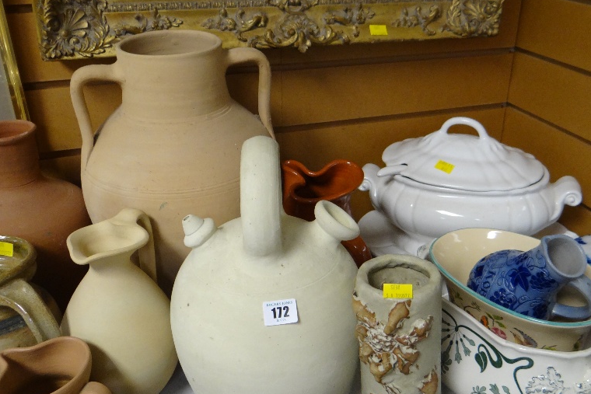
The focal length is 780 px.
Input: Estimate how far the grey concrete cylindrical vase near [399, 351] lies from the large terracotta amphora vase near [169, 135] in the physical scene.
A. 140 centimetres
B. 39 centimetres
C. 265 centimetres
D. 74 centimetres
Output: B
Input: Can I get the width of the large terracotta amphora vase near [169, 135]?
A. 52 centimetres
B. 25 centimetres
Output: B
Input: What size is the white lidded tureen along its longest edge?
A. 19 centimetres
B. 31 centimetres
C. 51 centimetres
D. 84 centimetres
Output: B
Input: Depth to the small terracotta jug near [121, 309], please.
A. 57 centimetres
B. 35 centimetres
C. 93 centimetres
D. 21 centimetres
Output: C
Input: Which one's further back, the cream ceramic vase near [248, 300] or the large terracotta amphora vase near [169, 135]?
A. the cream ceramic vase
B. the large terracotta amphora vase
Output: B
